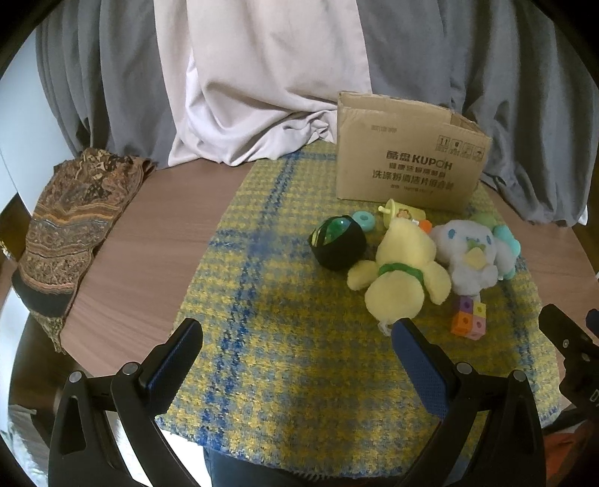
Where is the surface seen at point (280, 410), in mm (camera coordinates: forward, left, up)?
(174, 14, -141)

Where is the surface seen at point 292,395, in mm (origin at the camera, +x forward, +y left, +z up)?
(183, 3, -130)

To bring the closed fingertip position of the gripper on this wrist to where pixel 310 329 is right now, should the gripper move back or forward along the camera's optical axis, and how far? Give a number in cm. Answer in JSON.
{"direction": "forward", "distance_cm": 9.6}

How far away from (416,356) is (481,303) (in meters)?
0.207

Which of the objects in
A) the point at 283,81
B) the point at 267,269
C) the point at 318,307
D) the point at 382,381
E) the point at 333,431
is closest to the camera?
the point at 333,431

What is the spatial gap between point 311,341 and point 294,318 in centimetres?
3.1

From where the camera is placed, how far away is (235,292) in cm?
26.3

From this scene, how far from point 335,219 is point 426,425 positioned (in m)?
0.238

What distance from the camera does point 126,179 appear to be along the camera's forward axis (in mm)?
498

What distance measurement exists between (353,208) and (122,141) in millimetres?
704

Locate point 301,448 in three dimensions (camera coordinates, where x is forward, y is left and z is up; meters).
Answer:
(0.149, -0.005, -0.170)

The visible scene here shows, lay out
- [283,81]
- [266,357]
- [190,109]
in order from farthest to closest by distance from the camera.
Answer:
[283,81]
[190,109]
[266,357]

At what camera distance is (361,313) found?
233 millimetres

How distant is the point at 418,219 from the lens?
285mm

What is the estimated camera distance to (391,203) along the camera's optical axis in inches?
11.39

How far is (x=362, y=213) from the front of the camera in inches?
12.44

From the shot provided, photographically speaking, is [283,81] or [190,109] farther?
[283,81]

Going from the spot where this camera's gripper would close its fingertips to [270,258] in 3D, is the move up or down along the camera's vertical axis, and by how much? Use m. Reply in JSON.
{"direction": "up", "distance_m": 0.029}

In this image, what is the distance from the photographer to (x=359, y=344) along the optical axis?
8.32 inches

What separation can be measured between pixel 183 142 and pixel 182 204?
0.764 ft

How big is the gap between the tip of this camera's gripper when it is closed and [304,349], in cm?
10.2

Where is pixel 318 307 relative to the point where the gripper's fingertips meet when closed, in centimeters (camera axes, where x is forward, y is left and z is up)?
(11.2, -2.4, -2.3)

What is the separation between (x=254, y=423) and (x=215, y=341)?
96 millimetres

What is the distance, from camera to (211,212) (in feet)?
1.230

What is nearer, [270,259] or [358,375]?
[358,375]

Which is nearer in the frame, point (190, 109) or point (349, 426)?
point (349, 426)

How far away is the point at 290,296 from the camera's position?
254 millimetres
